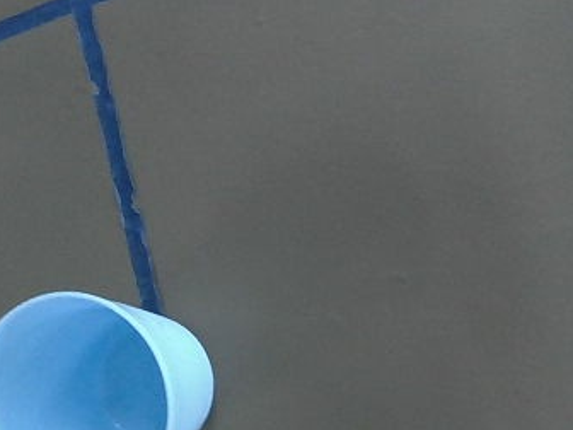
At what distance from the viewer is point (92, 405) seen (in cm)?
32.8

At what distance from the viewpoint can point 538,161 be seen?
1.051 feet

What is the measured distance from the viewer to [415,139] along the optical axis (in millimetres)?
330

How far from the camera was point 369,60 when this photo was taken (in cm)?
33.7

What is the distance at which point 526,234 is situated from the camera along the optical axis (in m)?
0.318

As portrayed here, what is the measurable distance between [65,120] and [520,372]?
0.733 feet

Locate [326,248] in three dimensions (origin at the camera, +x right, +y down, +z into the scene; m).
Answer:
(0.016, 0.014, 0.332)

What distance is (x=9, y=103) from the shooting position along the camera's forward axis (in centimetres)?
36.5

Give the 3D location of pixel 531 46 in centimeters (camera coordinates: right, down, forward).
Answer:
(9.7, -6.7, 32.5)

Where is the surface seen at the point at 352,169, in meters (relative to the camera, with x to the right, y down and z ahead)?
(0.027, -0.019, 0.333)

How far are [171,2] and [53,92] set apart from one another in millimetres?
69

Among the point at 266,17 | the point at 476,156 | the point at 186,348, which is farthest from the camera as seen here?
the point at 266,17

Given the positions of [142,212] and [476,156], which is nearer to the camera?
[476,156]

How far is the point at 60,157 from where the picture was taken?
35.8 centimetres

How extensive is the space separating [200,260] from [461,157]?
0.117 meters

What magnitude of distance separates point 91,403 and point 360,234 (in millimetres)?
134

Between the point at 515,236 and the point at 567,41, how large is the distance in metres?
0.079

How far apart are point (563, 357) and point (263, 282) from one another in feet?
0.393

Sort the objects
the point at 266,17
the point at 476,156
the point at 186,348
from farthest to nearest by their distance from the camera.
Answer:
the point at 266,17 > the point at 476,156 > the point at 186,348

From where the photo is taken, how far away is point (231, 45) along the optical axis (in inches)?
13.73

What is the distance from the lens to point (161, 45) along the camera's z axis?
35.5 centimetres

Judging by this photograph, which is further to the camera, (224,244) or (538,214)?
(224,244)

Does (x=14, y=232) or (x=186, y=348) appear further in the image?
(x=14, y=232)
